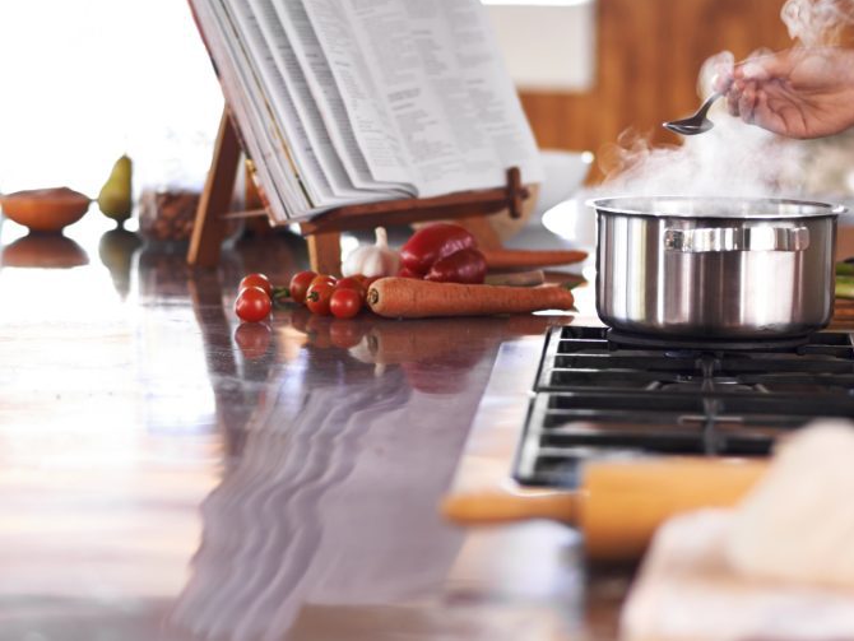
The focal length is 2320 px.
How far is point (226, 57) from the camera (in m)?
2.241
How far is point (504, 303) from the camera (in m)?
2.039
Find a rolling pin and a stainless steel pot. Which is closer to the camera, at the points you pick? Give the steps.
Rolling pin: at (715, 482), depth ≈ 128.2 cm
Stainless steel pot: at (715, 266), depth ≈ 173.1 cm
Comparison: 128.2 < 173.1
Closer to the camera: rolling pin
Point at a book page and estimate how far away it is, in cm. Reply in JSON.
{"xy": [286, 73], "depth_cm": 225.6}
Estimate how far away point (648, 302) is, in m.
1.755
